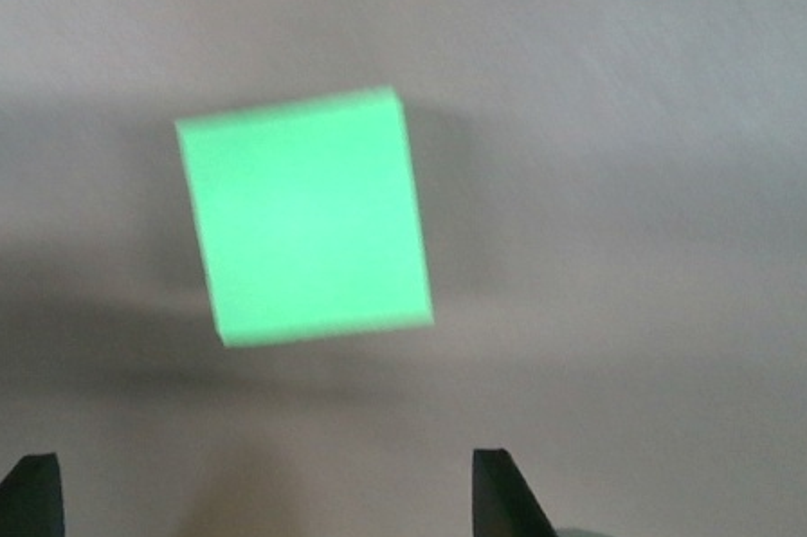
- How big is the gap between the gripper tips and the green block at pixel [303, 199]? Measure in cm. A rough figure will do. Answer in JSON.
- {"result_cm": 7}
